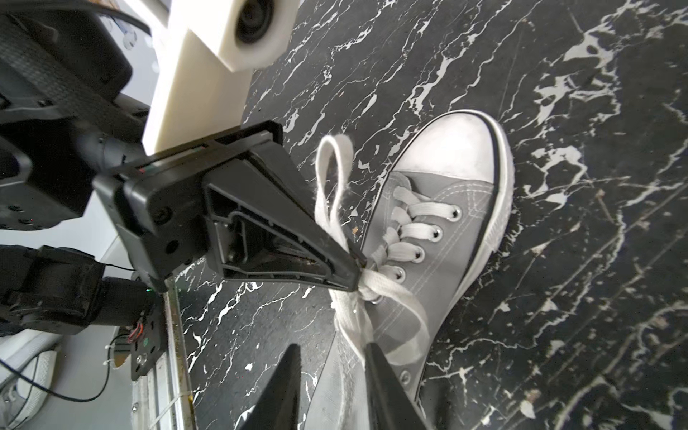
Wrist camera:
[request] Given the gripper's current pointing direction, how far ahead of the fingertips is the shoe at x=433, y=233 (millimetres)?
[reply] 63 mm
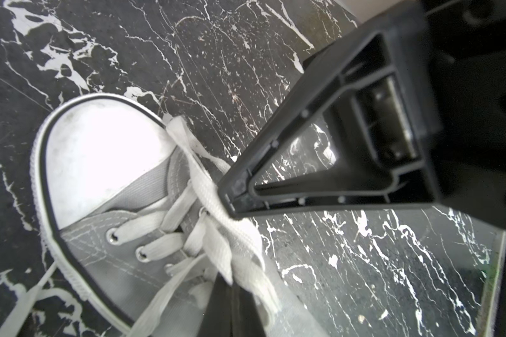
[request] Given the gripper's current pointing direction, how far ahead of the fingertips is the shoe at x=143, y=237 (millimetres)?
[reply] 16 mm
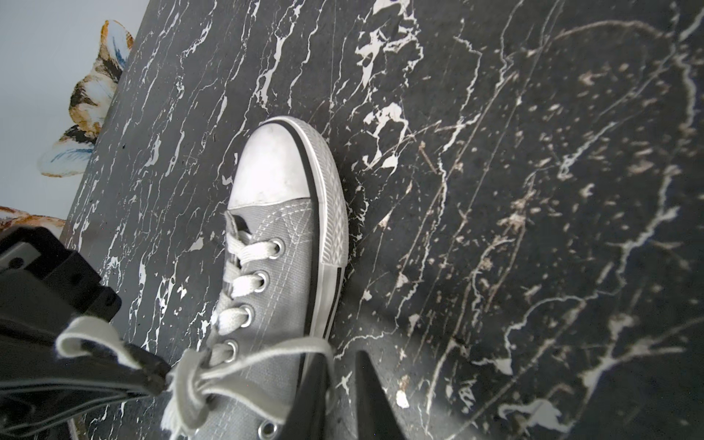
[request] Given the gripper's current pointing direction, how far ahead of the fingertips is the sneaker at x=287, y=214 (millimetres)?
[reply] 52 mm
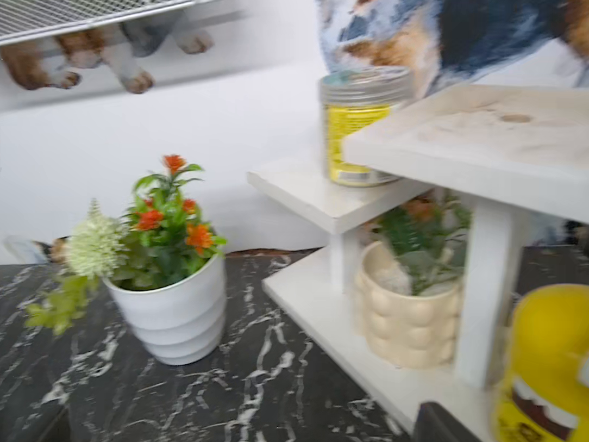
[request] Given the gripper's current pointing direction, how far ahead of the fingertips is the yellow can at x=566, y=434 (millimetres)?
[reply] 80 mm
